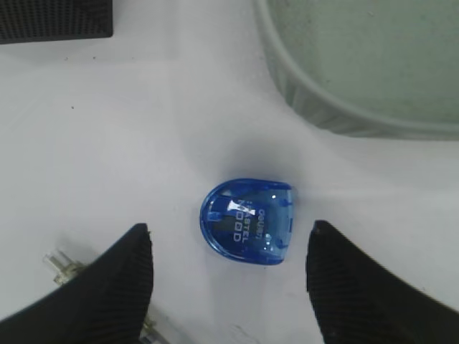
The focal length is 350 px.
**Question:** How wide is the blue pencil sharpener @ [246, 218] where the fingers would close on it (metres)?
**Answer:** Roughly 0.04m

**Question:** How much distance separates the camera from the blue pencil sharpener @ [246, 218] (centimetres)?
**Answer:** Roughly 15cm

